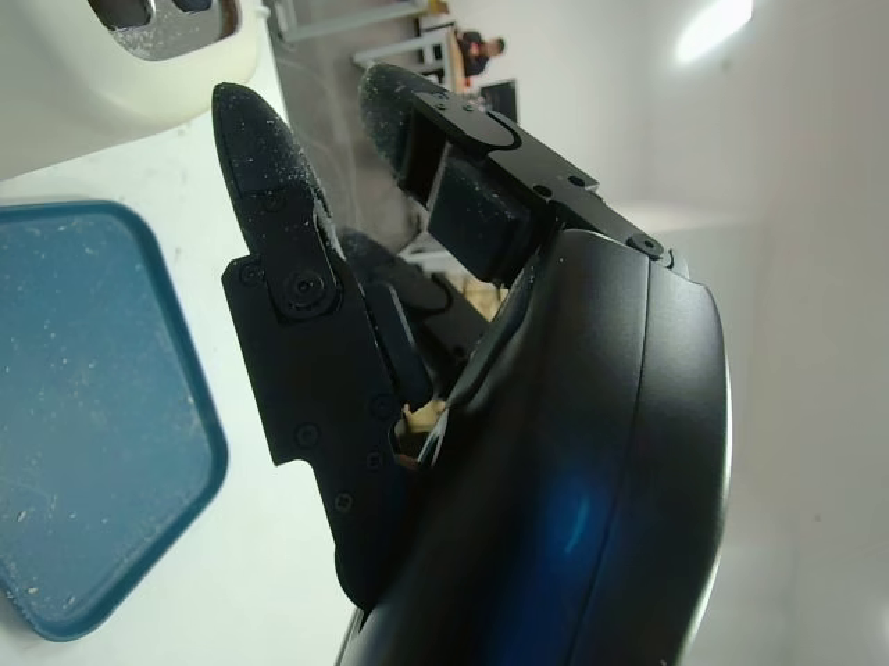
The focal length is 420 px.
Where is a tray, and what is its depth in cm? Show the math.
Position in the image: (85, 418)
Opposite edges: (114, 203), (114, 609)
Apparent span = 609 − 203 = 406 px
Actual span ≈ 26.5 cm
Depth = focal length × actual span / apparent span = 420 × 26.5 / 406 = 27.4 cm
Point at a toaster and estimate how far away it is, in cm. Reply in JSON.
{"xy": [125, 70], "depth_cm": 11.8}
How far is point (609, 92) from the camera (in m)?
3.457
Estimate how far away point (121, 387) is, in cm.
28.2
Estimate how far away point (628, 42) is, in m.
3.458
